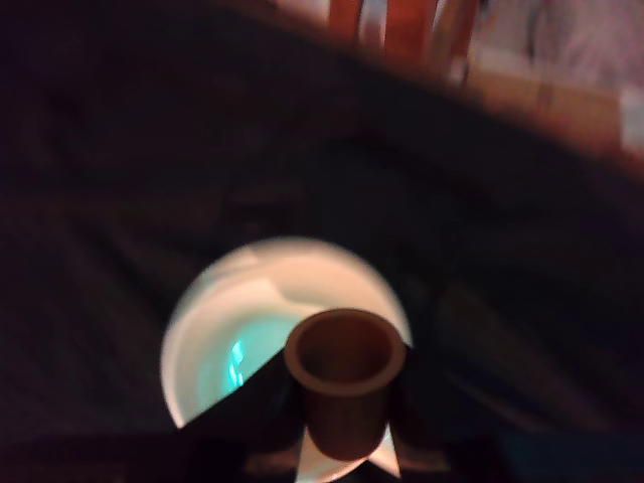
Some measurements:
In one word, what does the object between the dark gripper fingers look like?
Cup
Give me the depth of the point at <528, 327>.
Approx. 24.5 centimeters.
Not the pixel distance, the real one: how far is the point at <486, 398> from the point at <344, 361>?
Approx. 14.5 centimeters.
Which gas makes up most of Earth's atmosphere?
Nitrogen makes up most of Earth's atmosphere.
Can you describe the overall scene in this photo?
A brown, hollow, cup-shaped object with a round rim is in front of the camera, with a pale round dish behind it that shows a teal glow. Most of the surroundings are a very dark surface. Blurry orange-brown and pale shapes appear in the background along the top.
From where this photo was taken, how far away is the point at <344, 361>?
Approx. 11.5 centimeters.
